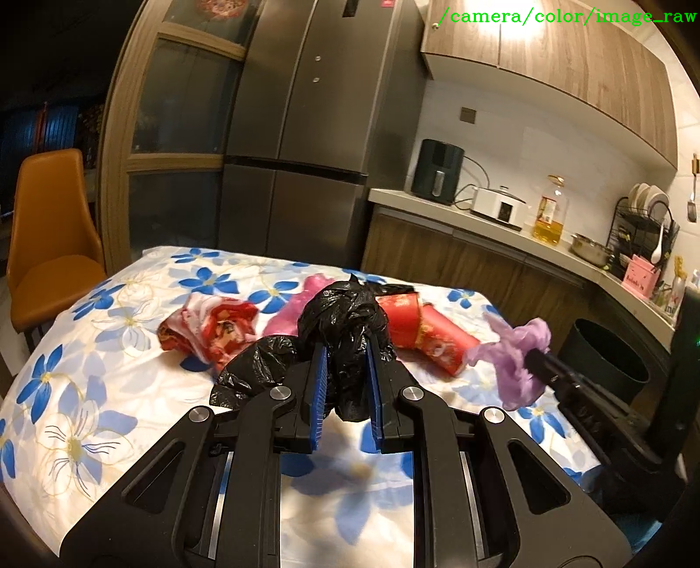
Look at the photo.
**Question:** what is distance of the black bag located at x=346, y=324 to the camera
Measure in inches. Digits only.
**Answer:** 4.6

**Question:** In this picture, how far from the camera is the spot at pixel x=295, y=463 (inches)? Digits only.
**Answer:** 6.5

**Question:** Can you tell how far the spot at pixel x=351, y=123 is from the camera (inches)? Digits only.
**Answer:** 31.7

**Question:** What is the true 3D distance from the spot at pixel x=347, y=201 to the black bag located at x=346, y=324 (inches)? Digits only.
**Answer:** 33.0

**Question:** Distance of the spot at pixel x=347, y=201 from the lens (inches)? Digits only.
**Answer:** 35.6

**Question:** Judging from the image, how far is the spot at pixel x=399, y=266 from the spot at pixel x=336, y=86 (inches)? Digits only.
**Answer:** 29.0

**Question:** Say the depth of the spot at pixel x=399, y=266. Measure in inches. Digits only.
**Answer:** 40.6

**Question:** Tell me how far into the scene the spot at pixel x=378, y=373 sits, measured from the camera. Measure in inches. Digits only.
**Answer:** 3.5

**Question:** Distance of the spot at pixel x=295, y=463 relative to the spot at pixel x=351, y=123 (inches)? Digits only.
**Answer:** 36.7

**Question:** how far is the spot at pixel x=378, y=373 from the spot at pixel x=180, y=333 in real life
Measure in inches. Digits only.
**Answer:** 7.6

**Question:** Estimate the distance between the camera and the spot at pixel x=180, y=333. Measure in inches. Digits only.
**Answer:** 7.8

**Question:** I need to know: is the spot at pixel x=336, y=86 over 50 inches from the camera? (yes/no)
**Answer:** no

